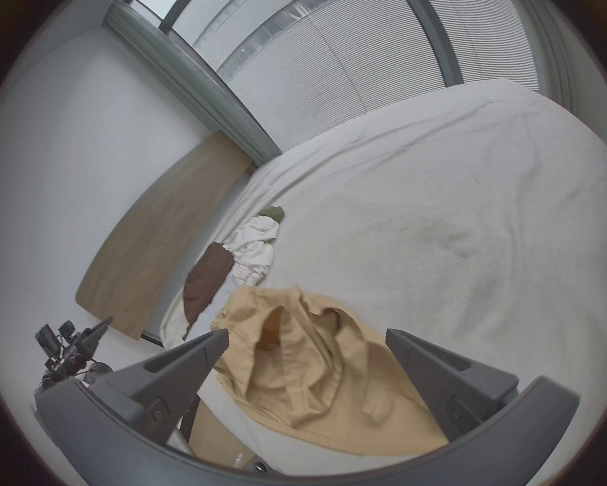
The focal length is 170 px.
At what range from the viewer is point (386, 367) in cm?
17.1

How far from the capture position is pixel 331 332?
218mm

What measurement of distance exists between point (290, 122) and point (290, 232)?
1.091m

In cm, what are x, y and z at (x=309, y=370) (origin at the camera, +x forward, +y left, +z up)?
(20.9, -0.8, -18.3)

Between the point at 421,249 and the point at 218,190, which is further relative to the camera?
the point at 218,190

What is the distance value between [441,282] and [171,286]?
111.3 cm

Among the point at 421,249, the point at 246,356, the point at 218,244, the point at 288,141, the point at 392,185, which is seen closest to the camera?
the point at 246,356

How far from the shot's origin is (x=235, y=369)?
207mm

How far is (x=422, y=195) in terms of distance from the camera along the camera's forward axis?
296mm

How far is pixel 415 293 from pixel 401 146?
1.464 feet

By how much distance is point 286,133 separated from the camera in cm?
120.6

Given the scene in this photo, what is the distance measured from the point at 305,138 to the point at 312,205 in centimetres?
98.6

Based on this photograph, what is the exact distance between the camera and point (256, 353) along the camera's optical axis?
0.243m

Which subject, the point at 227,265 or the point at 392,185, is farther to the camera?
the point at 227,265

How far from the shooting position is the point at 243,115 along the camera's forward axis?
1040mm

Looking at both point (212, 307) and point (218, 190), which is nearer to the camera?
point (212, 307)

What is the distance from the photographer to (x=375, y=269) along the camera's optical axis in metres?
0.273

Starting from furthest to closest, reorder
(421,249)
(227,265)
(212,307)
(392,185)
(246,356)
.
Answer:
1. (227,265)
2. (212,307)
3. (392,185)
4. (421,249)
5. (246,356)

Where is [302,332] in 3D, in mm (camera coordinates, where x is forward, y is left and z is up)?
(229, 1, -130)

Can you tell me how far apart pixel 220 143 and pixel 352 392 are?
1.565m

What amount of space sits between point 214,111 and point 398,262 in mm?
1506

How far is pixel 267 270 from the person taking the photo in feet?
1.476

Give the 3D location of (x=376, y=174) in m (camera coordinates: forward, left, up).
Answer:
(0.421, -0.198, 0.188)
